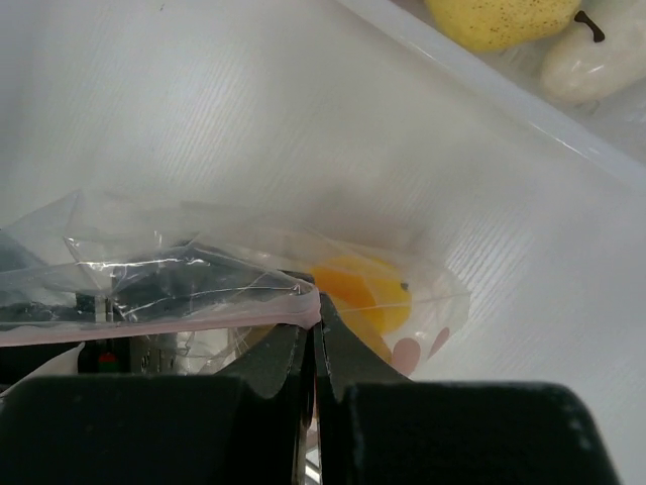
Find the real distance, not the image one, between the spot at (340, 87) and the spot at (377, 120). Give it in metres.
Roughly 0.04 m.
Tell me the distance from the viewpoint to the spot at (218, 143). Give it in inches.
The spot at (218, 143) sits about 13 in away.
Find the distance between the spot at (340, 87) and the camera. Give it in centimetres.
31 cm from the camera.
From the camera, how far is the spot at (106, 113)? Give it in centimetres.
35 cm.
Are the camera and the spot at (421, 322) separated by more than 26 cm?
Yep.
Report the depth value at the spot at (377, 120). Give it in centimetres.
Maybe 31 cm.
